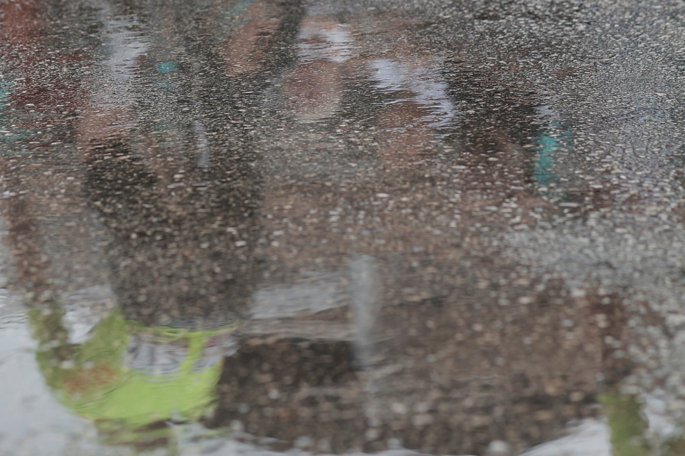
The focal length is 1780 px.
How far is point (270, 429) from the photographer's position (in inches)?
92.9

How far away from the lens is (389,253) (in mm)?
2823

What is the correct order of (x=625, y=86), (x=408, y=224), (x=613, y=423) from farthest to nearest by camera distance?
(x=625, y=86)
(x=408, y=224)
(x=613, y=423)

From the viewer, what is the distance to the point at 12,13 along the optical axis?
410 centimetres

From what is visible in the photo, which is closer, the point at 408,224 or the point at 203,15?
the point at 408,224

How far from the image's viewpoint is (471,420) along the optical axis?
2.37 meters

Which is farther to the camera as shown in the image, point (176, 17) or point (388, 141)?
point (176, 17)

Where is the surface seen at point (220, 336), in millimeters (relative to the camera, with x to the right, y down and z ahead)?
(-177, 157, 2597)

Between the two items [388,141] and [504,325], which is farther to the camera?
[388,141]

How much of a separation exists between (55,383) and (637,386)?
80 centimetres

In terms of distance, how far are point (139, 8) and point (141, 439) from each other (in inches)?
76.9

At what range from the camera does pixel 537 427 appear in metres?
2.36

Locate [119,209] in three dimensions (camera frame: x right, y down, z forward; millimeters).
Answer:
(-378, -31, 3013)

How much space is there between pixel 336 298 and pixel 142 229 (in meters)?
0.41

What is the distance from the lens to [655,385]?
245 centimetres

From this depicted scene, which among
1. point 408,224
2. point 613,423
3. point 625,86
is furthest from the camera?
point 625,86

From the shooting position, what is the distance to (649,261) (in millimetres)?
2788

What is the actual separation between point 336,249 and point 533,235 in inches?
12.5

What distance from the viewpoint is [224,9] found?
4.10m

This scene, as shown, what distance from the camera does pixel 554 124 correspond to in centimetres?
334

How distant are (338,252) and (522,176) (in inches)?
17.1

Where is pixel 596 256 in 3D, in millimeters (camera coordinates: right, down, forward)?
(395, 43, 2810)

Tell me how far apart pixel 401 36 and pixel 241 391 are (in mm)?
1564
